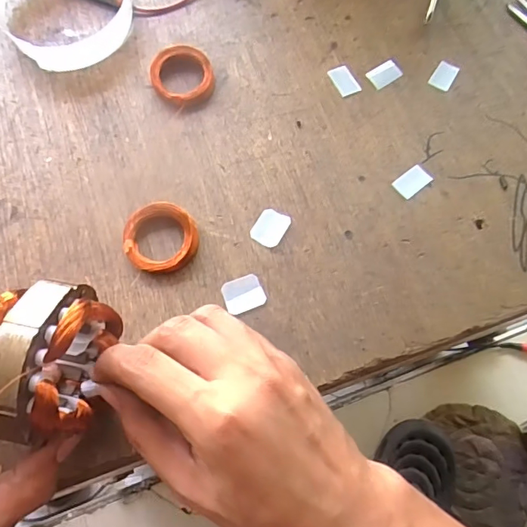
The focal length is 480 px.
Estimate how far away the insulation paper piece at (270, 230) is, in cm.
30.7
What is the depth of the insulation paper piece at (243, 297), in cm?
29.2
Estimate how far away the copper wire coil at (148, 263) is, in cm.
29.7
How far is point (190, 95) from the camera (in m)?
0.33
